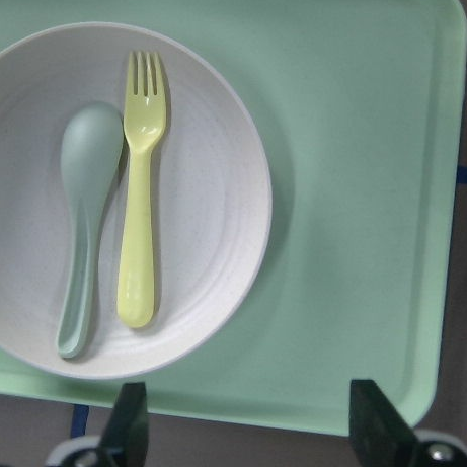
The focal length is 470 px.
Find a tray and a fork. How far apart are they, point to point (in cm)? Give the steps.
Tray: at (347, 77), depth: about 27.8 cm
Fork: at (145, 97), depth: about 27.4 cm
Offset across the image: about 12.0 cm
Depth offset = 27.8 - 27.4 = 0.4 cm
Straight-line distance = sqrt(offset across the image^2 + depth offset^2) = sqrt(12.0^2 + 0.4^2) = 12.0 cm
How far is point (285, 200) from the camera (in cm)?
28.1
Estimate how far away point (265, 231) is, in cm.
25.4
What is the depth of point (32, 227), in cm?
28.8
